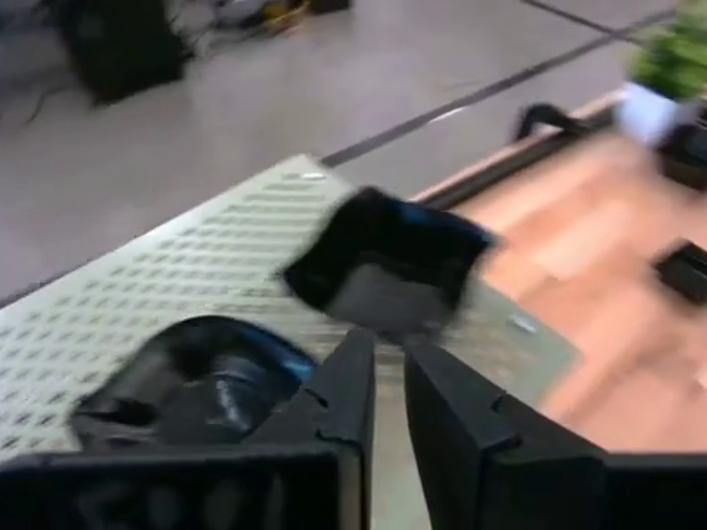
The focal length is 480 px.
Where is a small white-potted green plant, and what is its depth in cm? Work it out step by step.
Pixel: (681, 59)
Edges: (643, 47), (706, 93)
Size in the image = sqrt((706 - 643)^2 + (93 - 47)^2) = 78 px
True size ≈ 8.6 cm
Distance = focal length * true size / size in the image = 480 * 8.6 / 78 = 52.9 cm
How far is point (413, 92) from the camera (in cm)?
244.2
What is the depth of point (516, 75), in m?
2.519
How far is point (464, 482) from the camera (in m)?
0.066
